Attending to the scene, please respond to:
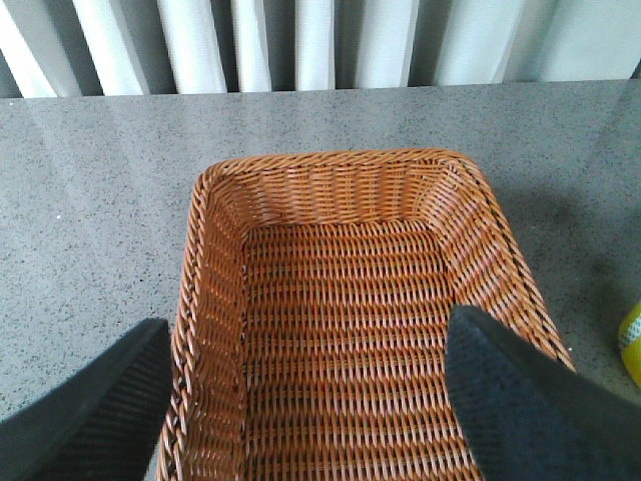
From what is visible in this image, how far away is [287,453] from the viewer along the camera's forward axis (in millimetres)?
321

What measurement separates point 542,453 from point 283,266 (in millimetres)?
353

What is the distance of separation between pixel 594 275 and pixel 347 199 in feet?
0.742

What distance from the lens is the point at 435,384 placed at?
35.0 centimetres

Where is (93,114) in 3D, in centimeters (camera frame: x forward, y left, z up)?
(58.3, 26.8, 12.2)

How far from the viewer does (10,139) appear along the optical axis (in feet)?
1.803

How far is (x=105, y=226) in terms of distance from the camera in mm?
464

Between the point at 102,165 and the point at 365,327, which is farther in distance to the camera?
the point at 102,165

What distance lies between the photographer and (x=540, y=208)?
19.39 inches

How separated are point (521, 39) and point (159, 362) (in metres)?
0.633

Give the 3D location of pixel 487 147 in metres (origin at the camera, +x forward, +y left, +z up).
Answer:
(0.559, -0.188, 0.080)

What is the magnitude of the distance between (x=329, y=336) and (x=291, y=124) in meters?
0.289

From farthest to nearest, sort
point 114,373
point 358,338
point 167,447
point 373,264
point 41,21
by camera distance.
point 41,21 → point 373,264 → point 358,338 → point 167,447 → point 114,373

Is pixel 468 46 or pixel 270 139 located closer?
pixel 270 139

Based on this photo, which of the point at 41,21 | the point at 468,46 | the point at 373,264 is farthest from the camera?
the point at 468,46

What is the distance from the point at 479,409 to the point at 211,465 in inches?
9.54

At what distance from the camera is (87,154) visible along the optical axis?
53.4cm

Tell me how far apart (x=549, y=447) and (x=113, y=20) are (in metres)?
0.586

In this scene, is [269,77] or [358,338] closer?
[358,338]

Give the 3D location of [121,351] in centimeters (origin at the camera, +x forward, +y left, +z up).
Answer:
(9.0, 3.6, -2.4)

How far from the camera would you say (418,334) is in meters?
0.376

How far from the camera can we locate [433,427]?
33.1 centimetres

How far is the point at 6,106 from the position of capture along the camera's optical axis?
0.591 metres
